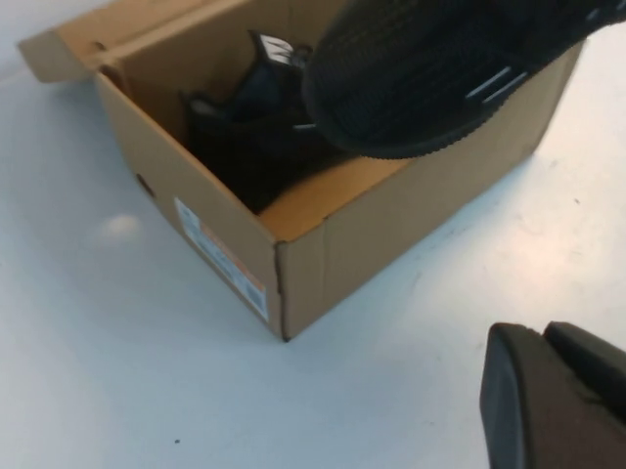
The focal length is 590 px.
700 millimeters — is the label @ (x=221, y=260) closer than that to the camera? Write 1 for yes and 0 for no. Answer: 1
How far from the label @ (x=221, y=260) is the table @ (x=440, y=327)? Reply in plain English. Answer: 176 millimeters
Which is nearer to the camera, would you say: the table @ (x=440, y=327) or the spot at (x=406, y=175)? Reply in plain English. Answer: The spot at (x=406, y=175) is in front.
